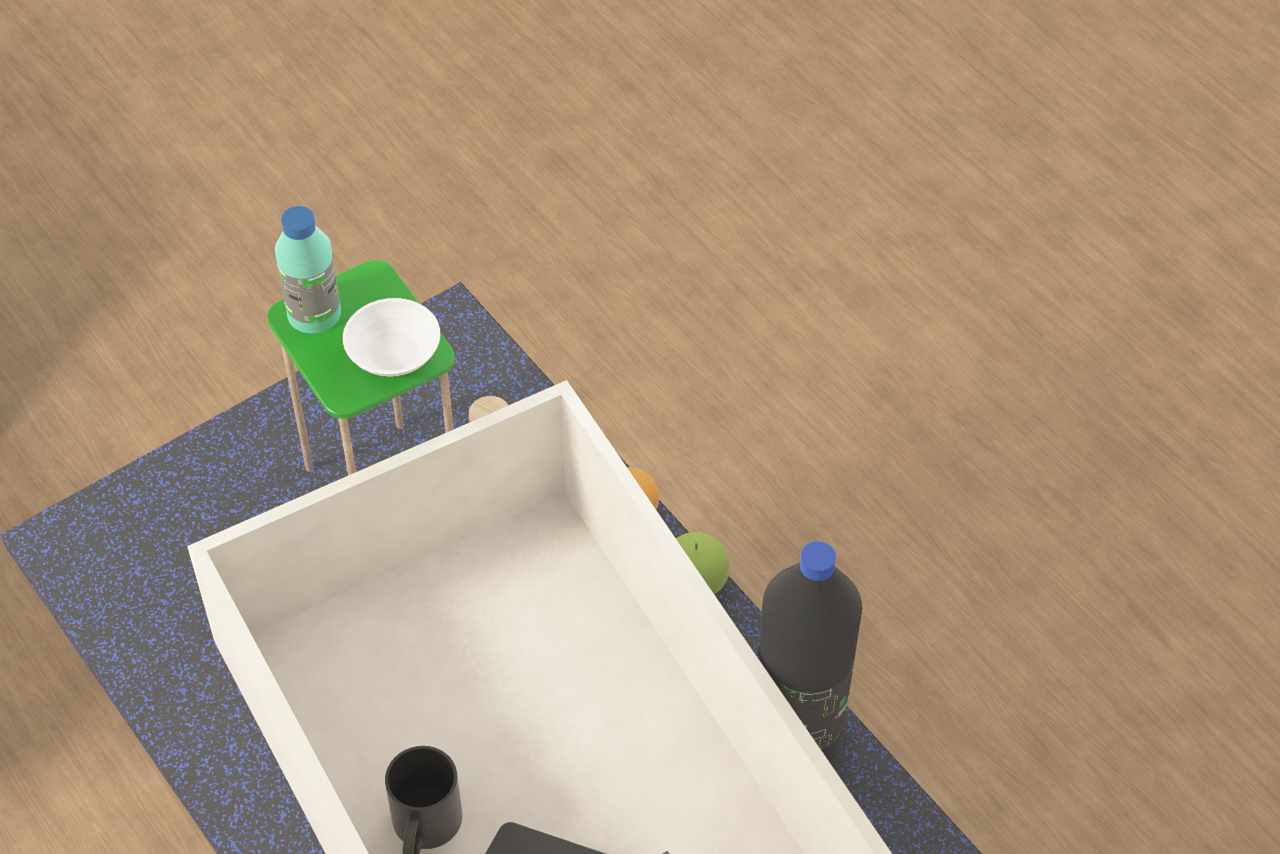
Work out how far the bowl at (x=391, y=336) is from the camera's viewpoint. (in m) I'd say 2.13 m.
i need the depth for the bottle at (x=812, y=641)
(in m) It's about 1.95 m away.
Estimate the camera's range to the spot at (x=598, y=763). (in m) 2.14 m or so.
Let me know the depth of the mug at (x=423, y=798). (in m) The depth is 2.12 m.
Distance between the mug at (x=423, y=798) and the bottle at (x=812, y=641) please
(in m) Straight line: 0.42 m.
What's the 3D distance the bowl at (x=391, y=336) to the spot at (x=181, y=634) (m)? That's roughly 0.38 m.
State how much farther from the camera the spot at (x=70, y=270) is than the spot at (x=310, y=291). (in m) Roughly 1.31 m farther from the camera.
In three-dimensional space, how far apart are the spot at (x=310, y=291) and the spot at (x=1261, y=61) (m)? 2.12 m or so.
